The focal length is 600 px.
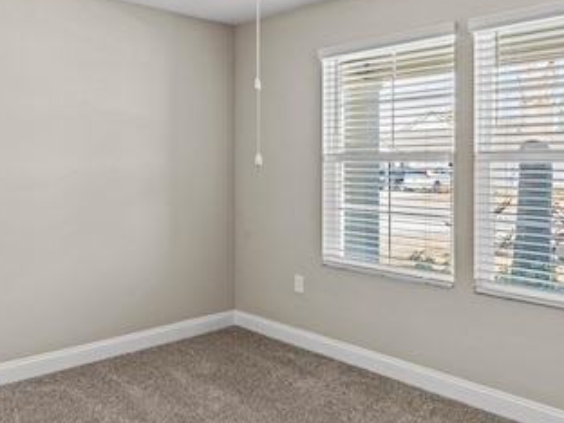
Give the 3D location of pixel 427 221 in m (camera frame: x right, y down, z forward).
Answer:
(0.81, 0.04, 3.66)

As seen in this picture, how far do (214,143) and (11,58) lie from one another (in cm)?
169

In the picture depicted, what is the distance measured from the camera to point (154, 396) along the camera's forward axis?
3.29 meters

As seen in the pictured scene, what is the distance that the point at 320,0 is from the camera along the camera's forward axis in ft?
12.9

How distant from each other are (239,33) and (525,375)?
291 cm

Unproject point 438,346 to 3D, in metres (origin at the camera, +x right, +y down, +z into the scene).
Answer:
(0.84, 0.73, 3.62)

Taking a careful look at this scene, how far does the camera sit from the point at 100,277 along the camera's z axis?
378 cm

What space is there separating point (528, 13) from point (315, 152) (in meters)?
1.51

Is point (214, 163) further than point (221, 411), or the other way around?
point (214, 163)

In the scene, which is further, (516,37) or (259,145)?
(259,145)

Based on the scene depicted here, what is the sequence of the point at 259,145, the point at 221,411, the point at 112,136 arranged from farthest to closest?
the point at 259,145 > the point at 112,136 > the point at 221,411

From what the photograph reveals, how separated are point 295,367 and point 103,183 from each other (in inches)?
65.4

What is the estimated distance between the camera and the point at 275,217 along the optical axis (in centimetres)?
440

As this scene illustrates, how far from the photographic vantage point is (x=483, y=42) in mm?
3329

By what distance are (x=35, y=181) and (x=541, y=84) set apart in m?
2.75

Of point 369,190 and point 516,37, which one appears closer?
point 516,37

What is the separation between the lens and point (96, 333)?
149 inches

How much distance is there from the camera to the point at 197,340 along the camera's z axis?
4.29 meters

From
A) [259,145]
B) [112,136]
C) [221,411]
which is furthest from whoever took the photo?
[259,145]

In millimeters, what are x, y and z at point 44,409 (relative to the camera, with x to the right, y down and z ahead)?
(-1222, 1016, 3017)

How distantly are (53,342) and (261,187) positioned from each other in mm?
1823

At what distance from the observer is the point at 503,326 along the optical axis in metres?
3.37

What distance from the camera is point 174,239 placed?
4.26m
